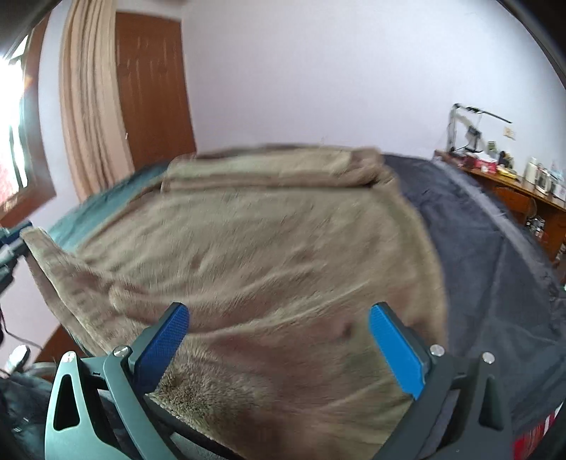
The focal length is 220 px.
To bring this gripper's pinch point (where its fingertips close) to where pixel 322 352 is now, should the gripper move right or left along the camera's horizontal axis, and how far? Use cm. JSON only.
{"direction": "right", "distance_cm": 2.3}

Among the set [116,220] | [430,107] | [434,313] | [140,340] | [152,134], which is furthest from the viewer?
[152,134]

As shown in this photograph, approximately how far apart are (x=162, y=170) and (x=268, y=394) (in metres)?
0.707

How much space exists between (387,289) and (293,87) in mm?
1811

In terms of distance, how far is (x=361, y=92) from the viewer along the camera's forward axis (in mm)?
1279

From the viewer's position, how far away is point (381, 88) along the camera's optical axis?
1.203m

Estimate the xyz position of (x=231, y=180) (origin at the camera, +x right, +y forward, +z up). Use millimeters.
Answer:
(-69, 306, 93)

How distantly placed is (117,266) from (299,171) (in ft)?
0.848

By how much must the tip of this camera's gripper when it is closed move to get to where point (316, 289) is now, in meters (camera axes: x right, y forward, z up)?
(0.025, 0.021, 0.005)

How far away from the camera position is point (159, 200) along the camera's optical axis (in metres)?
0.320

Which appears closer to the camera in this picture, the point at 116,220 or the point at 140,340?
the point at 140,340

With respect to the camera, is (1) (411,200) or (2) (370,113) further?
(2) (370,113)

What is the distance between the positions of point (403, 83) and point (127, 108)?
6.921ft

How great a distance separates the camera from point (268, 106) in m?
1.574

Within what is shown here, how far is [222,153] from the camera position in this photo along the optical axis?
0.499 metres

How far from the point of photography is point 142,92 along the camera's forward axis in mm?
1202

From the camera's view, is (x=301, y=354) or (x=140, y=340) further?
(x=301, y=354)

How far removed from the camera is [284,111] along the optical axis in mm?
1563

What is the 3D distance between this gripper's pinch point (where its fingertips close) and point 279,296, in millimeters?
17

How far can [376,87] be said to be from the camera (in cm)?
121.2

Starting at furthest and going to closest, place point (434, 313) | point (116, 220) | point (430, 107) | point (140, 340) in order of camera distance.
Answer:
point (430, 107)
point (116, 220)
point (434, 313)
point (140, 340)

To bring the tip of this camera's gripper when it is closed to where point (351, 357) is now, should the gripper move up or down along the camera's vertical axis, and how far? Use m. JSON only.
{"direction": "down", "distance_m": 0.026}

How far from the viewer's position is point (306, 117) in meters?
1.546

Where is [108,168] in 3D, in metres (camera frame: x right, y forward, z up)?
(-1.014, 0.953, 0.451)

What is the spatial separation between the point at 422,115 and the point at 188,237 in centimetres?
184.2

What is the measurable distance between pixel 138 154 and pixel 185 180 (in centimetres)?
156.4

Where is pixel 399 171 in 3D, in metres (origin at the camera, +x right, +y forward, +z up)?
(0.259, 0.400, 0.156)
